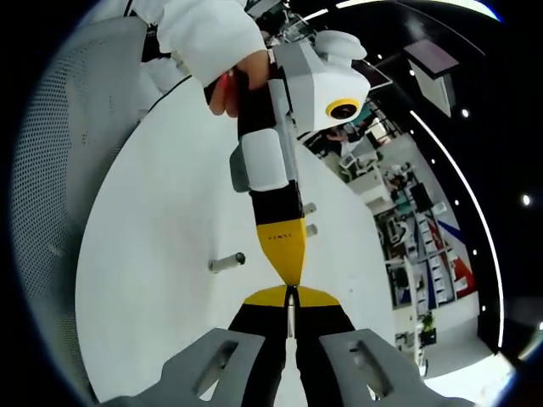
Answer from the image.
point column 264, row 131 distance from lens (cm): 8.4
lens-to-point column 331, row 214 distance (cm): 55.0
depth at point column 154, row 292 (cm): 14.1
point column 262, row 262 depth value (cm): 27.5
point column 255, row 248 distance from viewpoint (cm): 27.7
